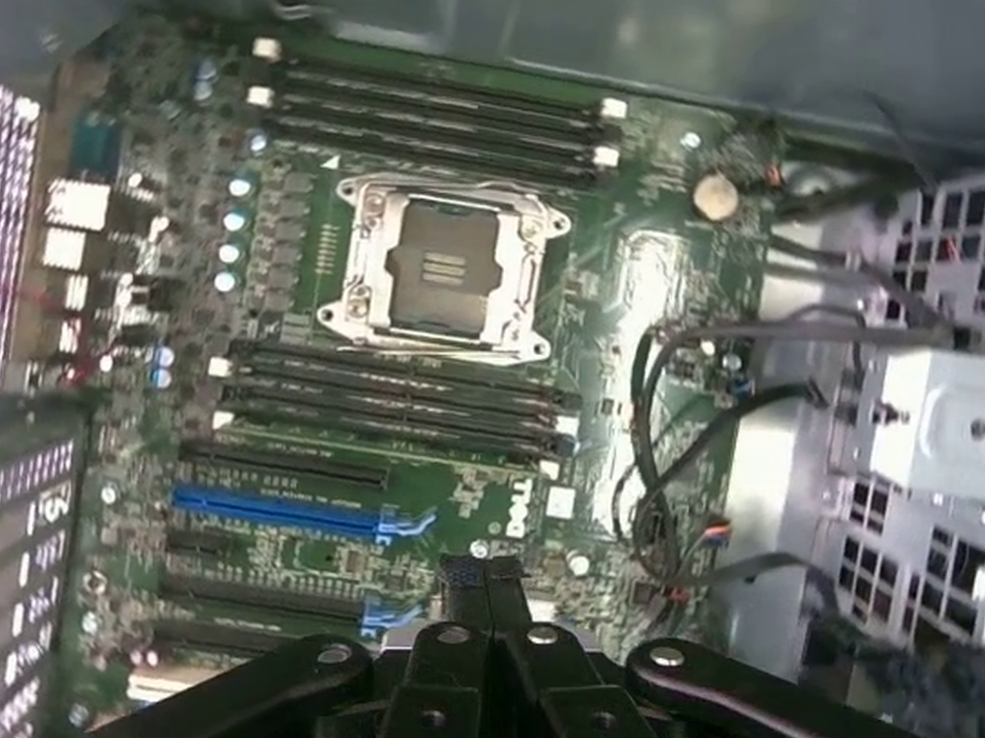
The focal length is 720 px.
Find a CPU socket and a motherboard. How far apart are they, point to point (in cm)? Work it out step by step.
CPU socket: pixel (442, 273), depth ≈ 31.3 cm
Motherboard: pixel (373, 273), depth ≈ 30.8 cm
Gap across the image ≈ 3.0 cm
Depth gap = 31.3 − 30.8 = 0.5 cm
Total distance = √(gap across the image² + depth gap²) = √(3.0² + 0.5²) = 3.0 cm
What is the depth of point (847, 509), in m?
0.335
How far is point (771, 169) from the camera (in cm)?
31.8
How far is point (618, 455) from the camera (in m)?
0.319
